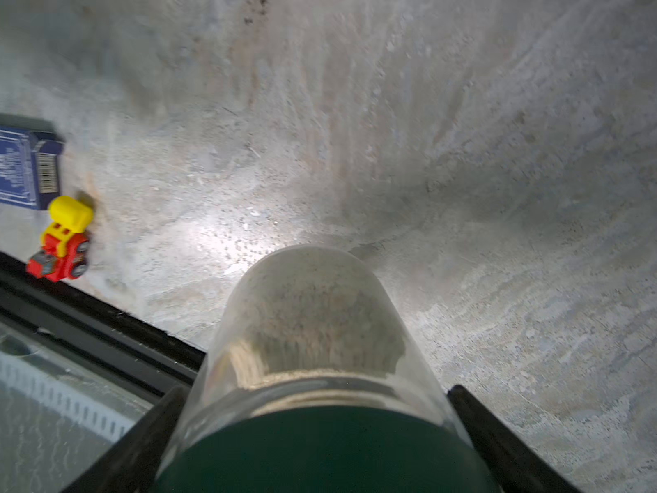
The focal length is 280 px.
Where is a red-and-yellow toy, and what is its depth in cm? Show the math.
Location: (58, 262)
Edge pixels: (51, 280), (81, 202)
Size in pixels = sqrt((81 - 51)^2 + (280 - 202)^2) = 84 px
Actual size: about 7.1 cm
Depth = focal length * actual size / size in pixels = 280 * 7.1 / 84 = 23.7 cm
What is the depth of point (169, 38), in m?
0.201
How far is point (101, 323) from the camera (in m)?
0.266
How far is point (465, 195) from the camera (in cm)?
18.9
